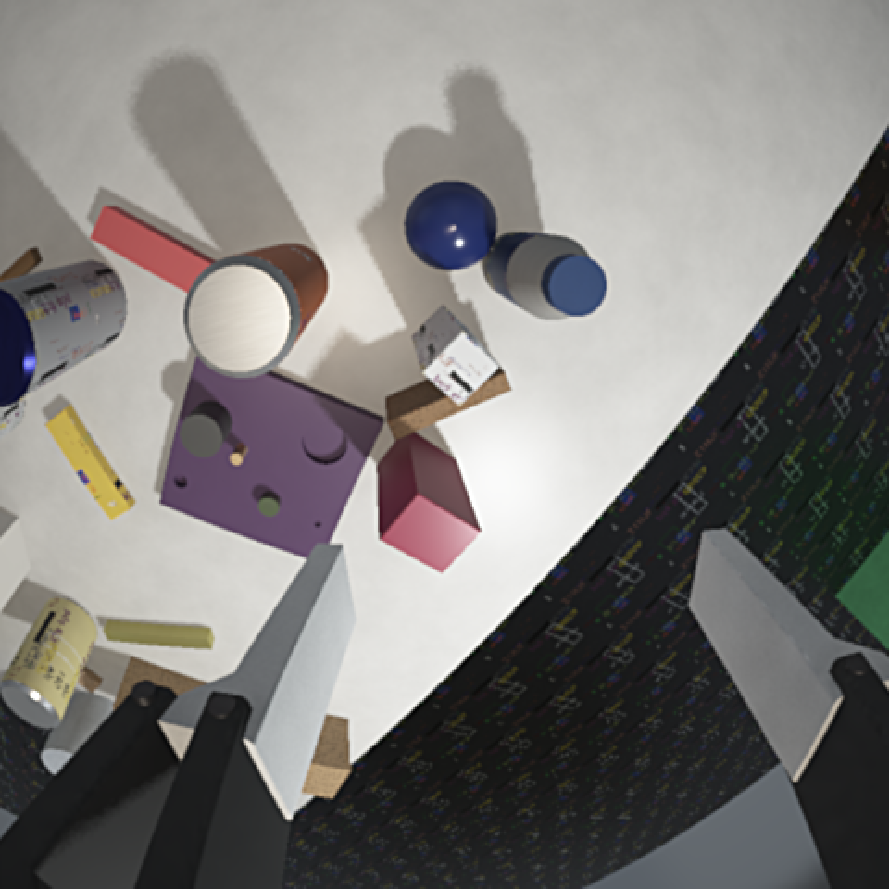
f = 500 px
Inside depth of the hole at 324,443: 0.7 cm
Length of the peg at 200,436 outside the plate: 2.7 cm
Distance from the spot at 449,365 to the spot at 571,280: 7.8 cm
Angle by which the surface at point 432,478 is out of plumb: 0°
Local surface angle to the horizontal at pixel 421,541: 0°
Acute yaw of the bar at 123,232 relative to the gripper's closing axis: 36°
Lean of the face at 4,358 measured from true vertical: 90°
